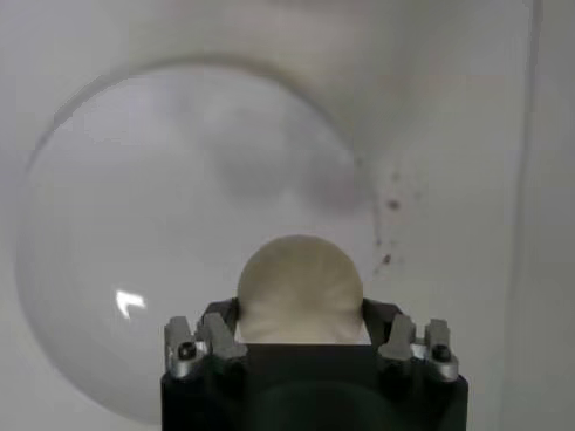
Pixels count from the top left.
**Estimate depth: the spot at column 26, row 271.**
about 31.8 centimetres

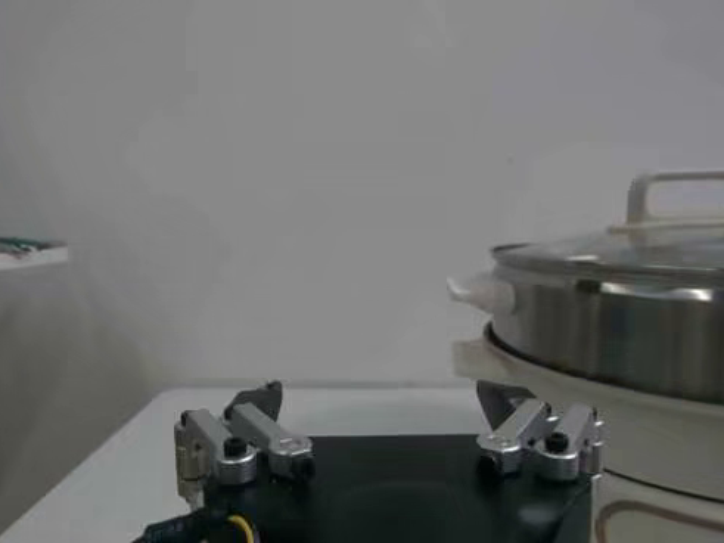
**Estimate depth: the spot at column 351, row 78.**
about 65.9 centimetres

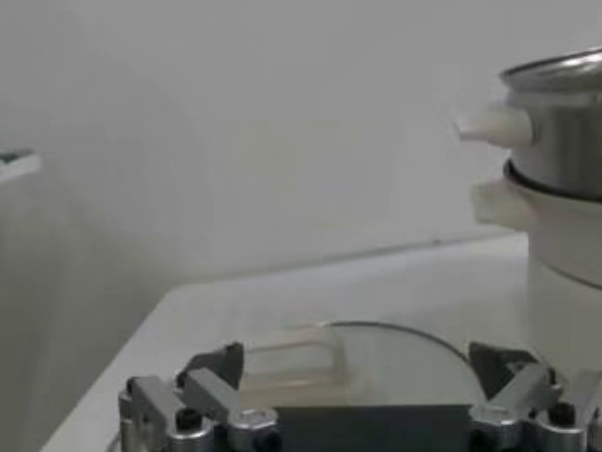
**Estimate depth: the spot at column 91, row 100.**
about 71.8 centimetres

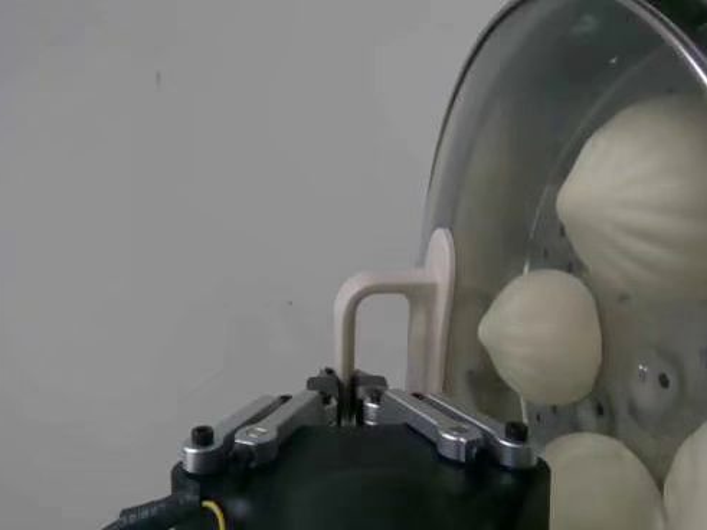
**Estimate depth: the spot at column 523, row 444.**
about 16.4 centimetres

